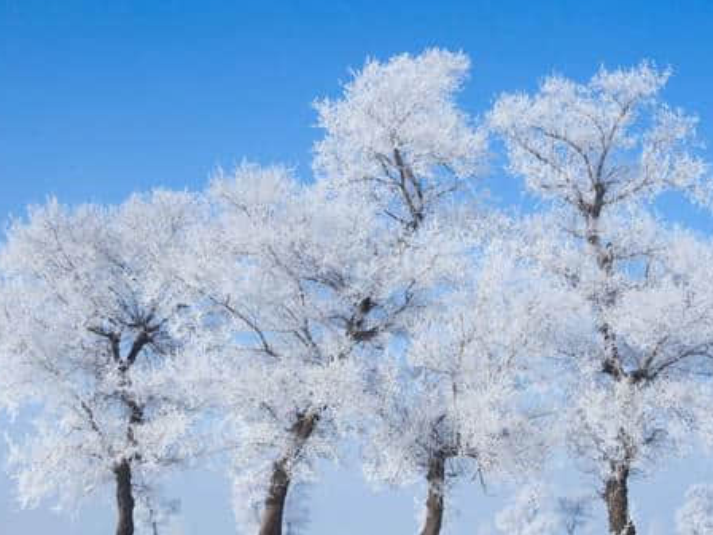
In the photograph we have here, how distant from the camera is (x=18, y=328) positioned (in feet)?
100.0

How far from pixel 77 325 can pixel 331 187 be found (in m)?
8.65

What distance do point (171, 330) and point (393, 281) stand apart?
686 cm

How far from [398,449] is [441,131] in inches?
352

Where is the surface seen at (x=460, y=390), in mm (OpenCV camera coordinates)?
(2688, 3174, 27096)

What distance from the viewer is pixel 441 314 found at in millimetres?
28071

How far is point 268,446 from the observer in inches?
1115

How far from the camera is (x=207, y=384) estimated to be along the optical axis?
28234 millimetres

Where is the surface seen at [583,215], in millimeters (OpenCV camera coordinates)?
(6698, -1526, 30776)

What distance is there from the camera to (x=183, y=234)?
32.9 meters

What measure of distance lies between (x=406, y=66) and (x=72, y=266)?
39.6ft

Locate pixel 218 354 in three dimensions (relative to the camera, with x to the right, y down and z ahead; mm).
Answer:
(-3693, 2323, 28416)

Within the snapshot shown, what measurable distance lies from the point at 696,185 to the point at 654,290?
176 inches

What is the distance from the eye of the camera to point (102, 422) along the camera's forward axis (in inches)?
1208

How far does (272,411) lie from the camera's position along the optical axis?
28.0 meters

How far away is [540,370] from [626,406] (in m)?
2.46

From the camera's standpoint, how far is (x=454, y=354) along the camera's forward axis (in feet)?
89.6

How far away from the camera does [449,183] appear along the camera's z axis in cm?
3050
